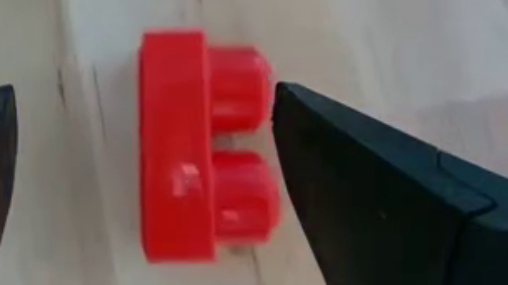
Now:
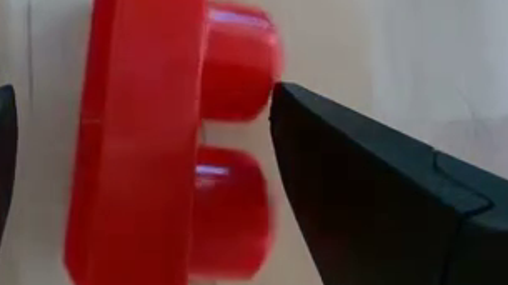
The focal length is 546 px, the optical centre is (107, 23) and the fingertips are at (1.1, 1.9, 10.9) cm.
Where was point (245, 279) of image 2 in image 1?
[262, 242]
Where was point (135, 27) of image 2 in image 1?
[160, 78]
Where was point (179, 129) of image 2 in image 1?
[197, 144]
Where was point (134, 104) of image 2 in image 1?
[164, 131]
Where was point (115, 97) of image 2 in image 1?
[152, 128]
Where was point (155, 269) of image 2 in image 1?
[191, 236]
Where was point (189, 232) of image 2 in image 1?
[211, 211]
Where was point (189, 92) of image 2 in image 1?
[201, 119]
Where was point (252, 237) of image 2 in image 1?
[260, 212]
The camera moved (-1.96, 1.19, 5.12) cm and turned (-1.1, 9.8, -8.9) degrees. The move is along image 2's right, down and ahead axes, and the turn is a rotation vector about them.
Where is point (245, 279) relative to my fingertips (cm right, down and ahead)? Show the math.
Same point in image 1: (262, 242)
Lens distortion: small
Corrected for the turn = (262, 242) rotated by (1.1, -9.8, 8.9) degrees = (131, 238)
Parallax in x = 131 - 245 = -114 px
Pixels from centre = 131 - 107 = 24 px
Depth = (focal length * move right - pixels from centre * move ahead) / parallax = (546 * (-1.96) - 24 * 5.12) / (-114) = (-1070.16 - 122.88) / (-114) = -1193.04 / (-114) = 10.5 cm
Right of the camera = (x - centre x) * depth / focal length = (245 - 107) * 10.5 / 546 = 2.7 cm
Down from the camera = (y - centre y) * depth / focal length = (279 - 23) * 10.5 / 546 = 4.9 cm
From the fingertips = (right, down, depth) - fingertips = (2.7, 4.9, 10.5) - (1.1, 1.9, 10.9) = (1.6, 3.0, -0.4) cm
Between the fingers? no
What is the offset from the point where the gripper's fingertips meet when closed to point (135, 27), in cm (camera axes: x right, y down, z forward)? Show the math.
Same point in image 1: (160, 78)
Lens distortion: small
Corrected for the turn = (160, 78) rotated by (1.1, -9.8, 8.9) degrees = (58, 68)
Parallax in x = 58 - 135 = -77 px
Pixels from centre = 58 - 107 = -49 px
Depth = (focal length * move right - pixels from centre * move ahead) / parallax = (546 * (-1.96) - (-49) * 5.12) / (-77) = (-1070.16 - (-250.88)) / (-77) = -819.28 / (-77) = 10.6 cm
Right of the camera = (x - centre x) * depth / focal length = (135 - 107) * 10.6 / 546 = 0.5 cm
Down from the camera = (y - centre y) * depth / focal length = (27 - 23) * 10.6 / 546 = 0.1 cm
From the fingertips = (right, down, depth) - fingertips = (0.5, 0.1, 10.6) - (1.1, 1.9, 10.9) = (-0.6, -1.8, -0.3) cm
Between the fingers? maybe
